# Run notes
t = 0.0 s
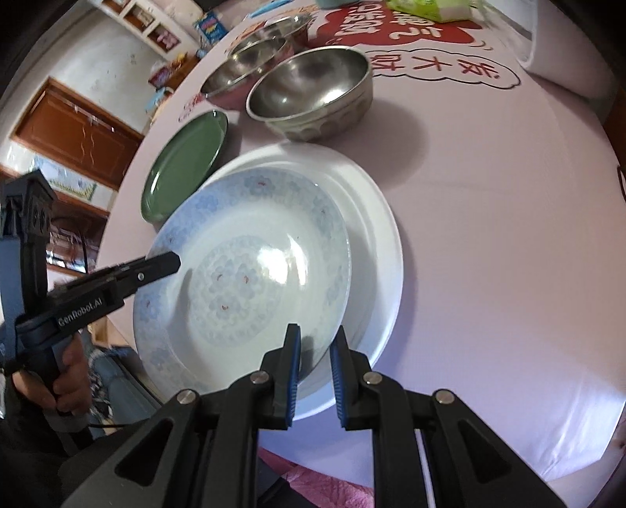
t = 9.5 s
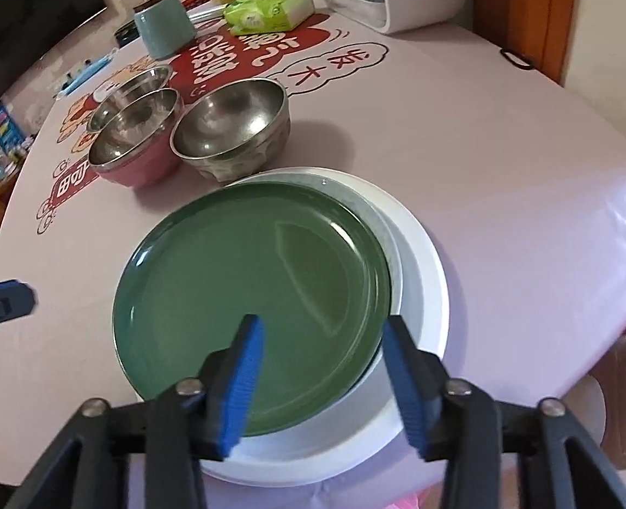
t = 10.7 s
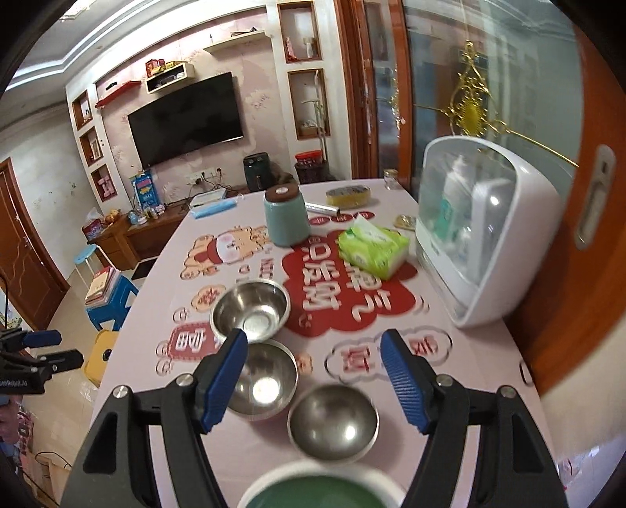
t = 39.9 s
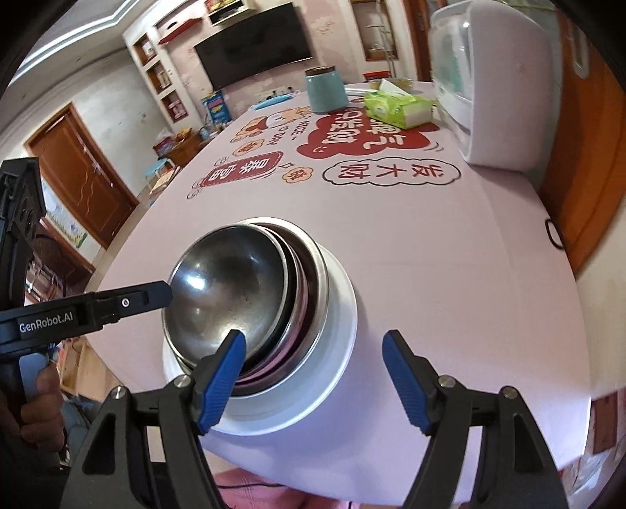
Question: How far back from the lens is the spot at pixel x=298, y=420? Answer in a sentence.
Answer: The camera is separated from the spot at pixel x=298, y=420 by 17.8 cm.

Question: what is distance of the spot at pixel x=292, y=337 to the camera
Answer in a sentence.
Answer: From where the picture was taken, the spot at pixel x=292, y=337 is about 14.2 cm away.

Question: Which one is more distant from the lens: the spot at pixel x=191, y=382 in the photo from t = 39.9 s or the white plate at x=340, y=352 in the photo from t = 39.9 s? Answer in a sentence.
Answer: Between the spot at pixel x=191, y=382 in the photo from t = 39.9 s and the white plate at x=340, y=352 in the photo from t = 39.9 s, the object deeper in the scene is the white plate at x=340, y=352 in the photo from t = 39.9 s.

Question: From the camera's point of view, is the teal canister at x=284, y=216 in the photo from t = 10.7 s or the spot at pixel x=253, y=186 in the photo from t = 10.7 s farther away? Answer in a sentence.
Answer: Out of the spot at pixel x=253, y=186 in the photo from t = 10.7 s and the teal canister at x=284, y=216 in the photo from t = 10.7 s, the one further from the camera is the spot at pixel x=253, y=186 in the photo from t = 10.7 s.

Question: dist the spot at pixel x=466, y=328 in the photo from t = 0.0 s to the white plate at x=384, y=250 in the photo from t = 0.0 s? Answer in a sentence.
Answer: Between the spot at pixel x=466, y=328 in the photo from t = 0.0 s and the white plate at x=384, y=250 in the photo from t = 0.0 s, the distance is 7.1 cm.

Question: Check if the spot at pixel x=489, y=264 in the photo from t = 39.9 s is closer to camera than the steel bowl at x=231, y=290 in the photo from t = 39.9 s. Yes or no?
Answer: no

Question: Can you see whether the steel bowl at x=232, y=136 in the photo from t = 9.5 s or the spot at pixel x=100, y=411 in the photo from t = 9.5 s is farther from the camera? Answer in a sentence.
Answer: Out of the steel bowl at x=232, y=136 in the photo from t = 9.5 s and the spot at pixel x=100, y=411 in the photo from t = 9.5 s, the one further from the camera is the steel bowl at x=232, y=136 in the photo from t = 9.5 s.

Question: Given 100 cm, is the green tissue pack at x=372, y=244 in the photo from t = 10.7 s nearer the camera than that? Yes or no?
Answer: yes

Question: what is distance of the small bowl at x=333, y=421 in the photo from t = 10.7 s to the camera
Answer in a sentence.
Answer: The small bowl at x=333, y=421 in the photo from t = 10.7 s sits 26.9 cm from the camera.

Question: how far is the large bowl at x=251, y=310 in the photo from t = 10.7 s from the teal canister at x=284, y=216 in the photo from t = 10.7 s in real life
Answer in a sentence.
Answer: Measured point to point, the teal canister at x=284, y=216 in the photo from t = 10.7 s and the large bowl at x=251, y=310 in the photo from t = 10.7 s are 23.9 cm apart.

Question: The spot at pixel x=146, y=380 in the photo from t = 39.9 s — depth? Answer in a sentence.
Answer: Measured from the camera, the spot at pixel x=146, y=380 in the photo from t = 39.9 s is 23.5 cm away.

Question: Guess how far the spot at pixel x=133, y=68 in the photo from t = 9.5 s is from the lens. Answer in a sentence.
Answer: The image puts the spot at pixel x=133, y=68 in the photo from t = 9.5 s at a depth of 59.4 cm.

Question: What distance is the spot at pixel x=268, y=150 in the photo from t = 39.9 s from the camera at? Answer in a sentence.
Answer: The range from the camera to the spot at pixel x=268, y=150 in the photo from t = 39.9 s is 51.0 cm.

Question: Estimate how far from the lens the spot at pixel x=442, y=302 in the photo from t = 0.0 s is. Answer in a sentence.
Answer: The distance from the camera to the spot at pixel x=442, y=302 in the photo from t = 0.0 s is 13.0 cm.

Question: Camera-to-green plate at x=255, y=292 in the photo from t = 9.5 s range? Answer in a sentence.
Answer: The green plate at x=255, y=292 in the photo from t = 9.5 s is at a depth of 20.3 cm.

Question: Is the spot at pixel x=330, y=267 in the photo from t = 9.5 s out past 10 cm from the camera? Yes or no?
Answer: yes

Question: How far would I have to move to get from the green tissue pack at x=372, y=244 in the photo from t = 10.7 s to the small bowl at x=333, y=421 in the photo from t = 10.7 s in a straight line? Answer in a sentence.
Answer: From the green tissue pack at x=372, y=244 in the photo from t = 10.7 s to the small bowl at x=333, y=421 in the photo from t = 10.7 s it is 34.7 cm.

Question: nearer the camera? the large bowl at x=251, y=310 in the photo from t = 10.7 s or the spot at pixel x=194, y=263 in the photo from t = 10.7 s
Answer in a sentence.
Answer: Of the large bowl at x=251, y=310 in the photo from t = 10.7 s and the spot at pixel x=194, y=263 in the photo from t = 10.7 s, the shallower in depth is the large bowl at x=251, y=310 in the photo from t = 10.7 s.

